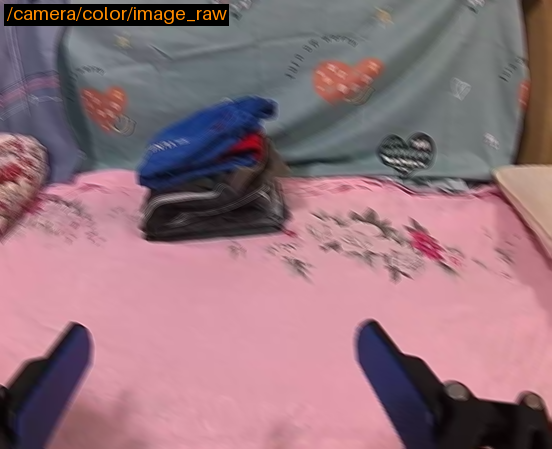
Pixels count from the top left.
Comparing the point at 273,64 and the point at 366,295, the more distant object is the point at 273,64.
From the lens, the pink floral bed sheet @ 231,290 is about 431 millimeters away.
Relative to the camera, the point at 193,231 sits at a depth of 527 millimeters.
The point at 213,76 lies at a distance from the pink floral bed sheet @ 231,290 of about 479 millimeters.
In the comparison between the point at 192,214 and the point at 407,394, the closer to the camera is the point at 407,394.
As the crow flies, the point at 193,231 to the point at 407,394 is 486 millimeters.
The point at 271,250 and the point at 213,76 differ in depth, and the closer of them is the point at 271,250.
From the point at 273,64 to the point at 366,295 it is 506 millimeters.
